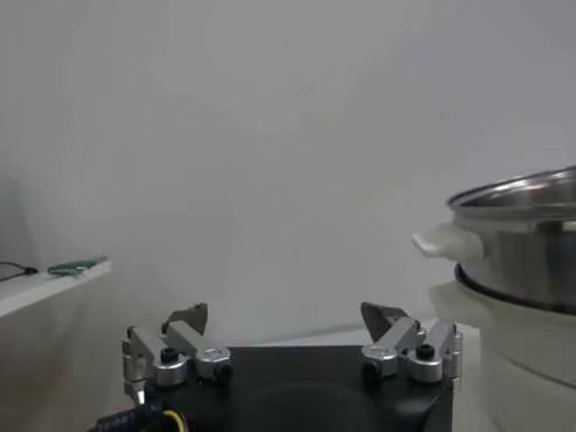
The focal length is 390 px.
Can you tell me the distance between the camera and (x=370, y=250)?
666 mm

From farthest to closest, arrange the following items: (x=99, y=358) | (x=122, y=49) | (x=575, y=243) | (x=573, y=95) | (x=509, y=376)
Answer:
(x=99, y=358), (x=122, y=49), (x=573, y=95), (x=509, y=376), (x=575, y=243)

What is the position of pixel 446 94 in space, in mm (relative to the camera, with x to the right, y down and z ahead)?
(251, -193, 628)

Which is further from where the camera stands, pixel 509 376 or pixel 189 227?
pixel 189 227

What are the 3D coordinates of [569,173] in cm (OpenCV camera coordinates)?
(32.3, -4.9, 46.0)

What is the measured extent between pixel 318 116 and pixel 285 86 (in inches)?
2.99

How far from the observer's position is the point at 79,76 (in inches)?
26.95

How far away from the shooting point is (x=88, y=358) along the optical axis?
2.418 feet

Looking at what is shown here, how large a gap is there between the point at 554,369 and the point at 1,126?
2.963ft

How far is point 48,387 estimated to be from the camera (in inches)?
29.61

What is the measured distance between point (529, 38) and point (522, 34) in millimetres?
12

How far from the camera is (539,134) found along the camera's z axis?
2.040 ft

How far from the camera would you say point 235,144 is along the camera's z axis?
0.669 m

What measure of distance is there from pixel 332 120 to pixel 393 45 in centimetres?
15.0

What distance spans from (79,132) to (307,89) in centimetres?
42.8

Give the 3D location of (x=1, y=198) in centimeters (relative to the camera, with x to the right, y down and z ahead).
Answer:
(-56.6, -3.4, 72.2)

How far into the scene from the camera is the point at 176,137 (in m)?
0.678

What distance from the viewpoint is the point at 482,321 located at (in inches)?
13.13

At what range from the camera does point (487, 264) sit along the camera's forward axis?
32.2cm

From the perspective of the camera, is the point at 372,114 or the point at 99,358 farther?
the point at 99,358

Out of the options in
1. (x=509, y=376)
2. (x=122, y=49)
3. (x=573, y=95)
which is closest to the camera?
(x=509, y=376)

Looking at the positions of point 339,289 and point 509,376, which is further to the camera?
point 339,289

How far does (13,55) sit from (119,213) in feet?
1.177
